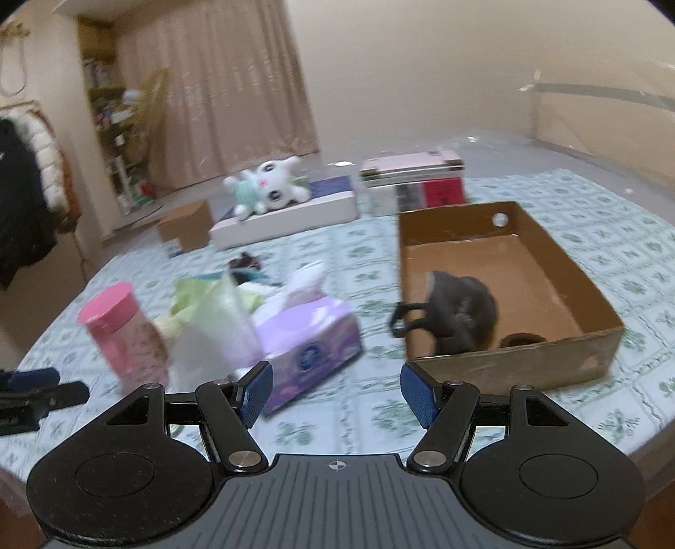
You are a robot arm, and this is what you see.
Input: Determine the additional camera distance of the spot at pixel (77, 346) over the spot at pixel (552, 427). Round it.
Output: Approximately 43 centimetres.
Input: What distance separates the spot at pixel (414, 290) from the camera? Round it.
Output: Approximately 43 centimetres.
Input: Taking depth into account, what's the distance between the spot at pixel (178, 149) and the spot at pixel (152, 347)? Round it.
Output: Approximately 225 centimetres.
